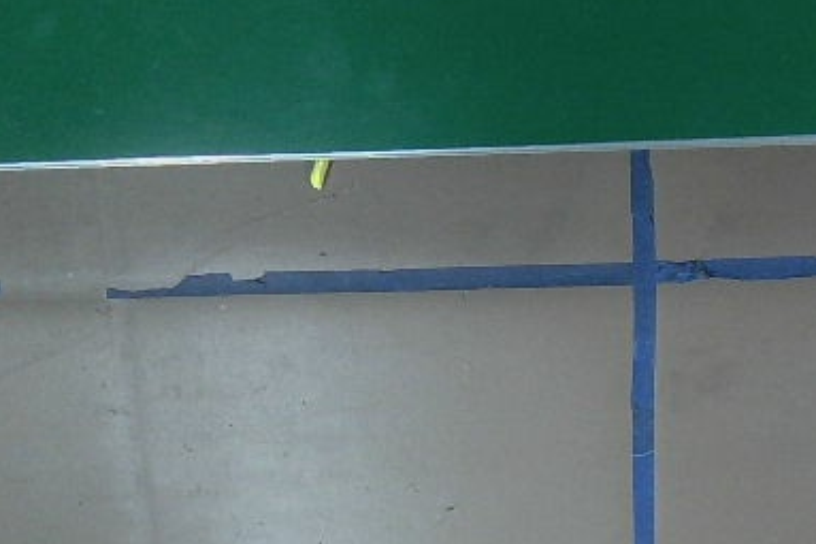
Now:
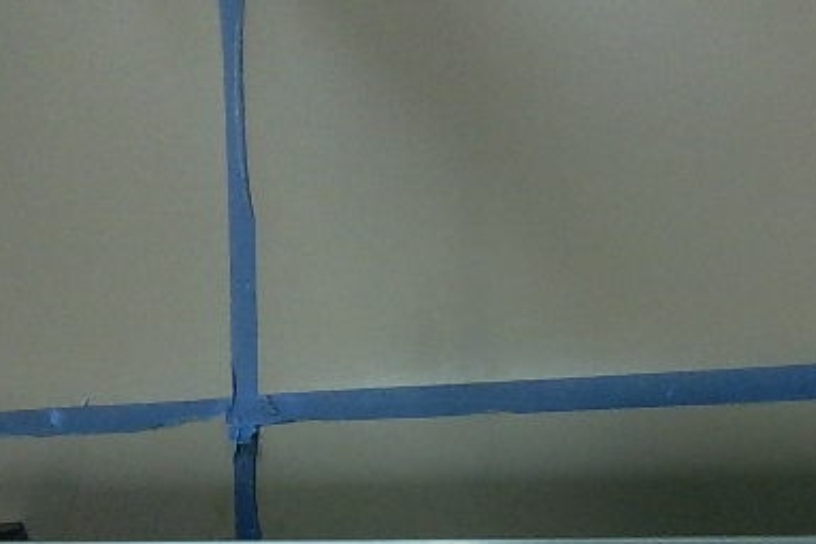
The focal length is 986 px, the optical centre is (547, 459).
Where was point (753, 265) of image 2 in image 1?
out of view
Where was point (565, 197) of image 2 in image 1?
out of view
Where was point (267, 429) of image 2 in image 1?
out of view
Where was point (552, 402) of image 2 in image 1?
out of view
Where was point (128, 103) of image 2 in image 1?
out of view
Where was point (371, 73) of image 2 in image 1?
out of view
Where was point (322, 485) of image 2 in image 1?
out of view
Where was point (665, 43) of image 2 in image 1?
out of view
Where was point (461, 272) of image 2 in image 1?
out of view
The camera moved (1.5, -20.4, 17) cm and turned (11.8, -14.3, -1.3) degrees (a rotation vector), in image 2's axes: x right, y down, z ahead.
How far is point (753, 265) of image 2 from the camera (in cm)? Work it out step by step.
Same point in image 1: out of view, so can't triangulate
Depth by eye: about 28.1 cm
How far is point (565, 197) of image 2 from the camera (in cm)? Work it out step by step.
Same point in image 1: out of view, so can't triangulate
Depth by eye: about 29.7 cm
